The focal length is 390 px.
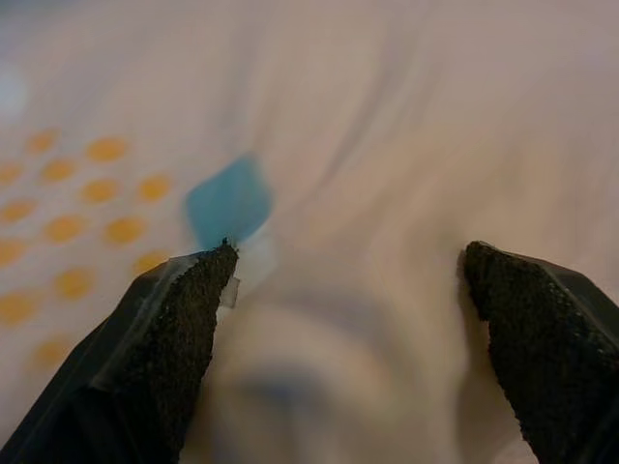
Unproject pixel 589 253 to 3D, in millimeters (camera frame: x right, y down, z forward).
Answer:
(80, 7, 111)

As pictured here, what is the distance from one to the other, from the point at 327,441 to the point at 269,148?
0.088 meters

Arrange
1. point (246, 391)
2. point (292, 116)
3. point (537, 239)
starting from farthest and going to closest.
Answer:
point (292, 116)
point (537, 239)
point (246, 391)

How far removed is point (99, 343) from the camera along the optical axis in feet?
0.204

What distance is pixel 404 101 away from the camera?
13.7 centimetres

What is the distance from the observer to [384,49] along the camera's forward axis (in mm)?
148

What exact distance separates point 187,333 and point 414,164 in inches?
3.30

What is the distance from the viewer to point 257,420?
0.274 feet

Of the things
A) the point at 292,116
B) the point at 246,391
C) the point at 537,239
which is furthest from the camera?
the point at 292,116

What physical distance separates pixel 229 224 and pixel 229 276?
2.3 centimetres

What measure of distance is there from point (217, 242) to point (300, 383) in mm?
53

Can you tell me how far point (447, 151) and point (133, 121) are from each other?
10.9 centimetres

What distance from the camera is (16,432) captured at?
0.057 m

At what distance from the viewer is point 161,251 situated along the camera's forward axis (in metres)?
0.117

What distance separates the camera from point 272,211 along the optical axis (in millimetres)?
120

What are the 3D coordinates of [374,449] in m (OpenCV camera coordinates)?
(0.014, 0.048, 0.084)

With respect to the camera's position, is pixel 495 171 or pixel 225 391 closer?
pixel 225 391

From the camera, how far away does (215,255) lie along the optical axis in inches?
3.69

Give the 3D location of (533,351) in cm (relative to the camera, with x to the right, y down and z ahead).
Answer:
(4.4, 2.4, 7.6)

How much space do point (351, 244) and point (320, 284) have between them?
0.047 ft

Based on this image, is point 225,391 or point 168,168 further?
point 168,168

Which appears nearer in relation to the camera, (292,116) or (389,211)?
(389,211)

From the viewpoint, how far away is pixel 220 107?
13.9 centimetres
